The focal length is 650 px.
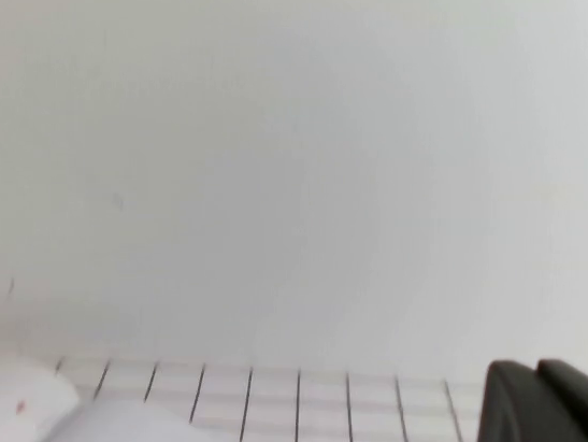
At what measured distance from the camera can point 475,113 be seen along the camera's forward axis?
0.541 metres

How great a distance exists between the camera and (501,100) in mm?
536

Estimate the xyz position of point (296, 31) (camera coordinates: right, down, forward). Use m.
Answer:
(0.002, -0.150, 0.521)

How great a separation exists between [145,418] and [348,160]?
28.5 cm

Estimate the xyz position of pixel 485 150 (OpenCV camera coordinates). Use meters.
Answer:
(0.159, -0.059, 0.552)

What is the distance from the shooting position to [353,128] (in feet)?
1.801

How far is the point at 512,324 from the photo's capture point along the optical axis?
0.619 meters

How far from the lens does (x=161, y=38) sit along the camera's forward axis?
0.527m

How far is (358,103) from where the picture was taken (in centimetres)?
54.1

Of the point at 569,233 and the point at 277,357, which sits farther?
the point at 277,357

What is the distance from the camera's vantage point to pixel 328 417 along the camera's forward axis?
590 millimetres

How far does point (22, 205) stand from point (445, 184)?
0.382 meters

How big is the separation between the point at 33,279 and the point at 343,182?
31.4 centimetres

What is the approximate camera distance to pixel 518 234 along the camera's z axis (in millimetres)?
582

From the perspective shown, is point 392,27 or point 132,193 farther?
point 132,193

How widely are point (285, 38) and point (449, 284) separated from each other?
26.6 centimetres

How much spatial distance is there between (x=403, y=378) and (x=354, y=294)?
0.109m

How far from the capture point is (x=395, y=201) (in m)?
0.573

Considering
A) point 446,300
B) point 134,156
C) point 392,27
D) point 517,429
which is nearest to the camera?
point 517,429

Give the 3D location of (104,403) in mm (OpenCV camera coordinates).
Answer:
(-169, 163, 577)

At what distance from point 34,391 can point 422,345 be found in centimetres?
35.8

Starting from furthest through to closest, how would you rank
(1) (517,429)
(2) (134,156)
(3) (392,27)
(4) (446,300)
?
(4) (446,300) > (2) (134,156) > (3) (392,27) > (1) (517,429)

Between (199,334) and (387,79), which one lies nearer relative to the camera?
(387,79)
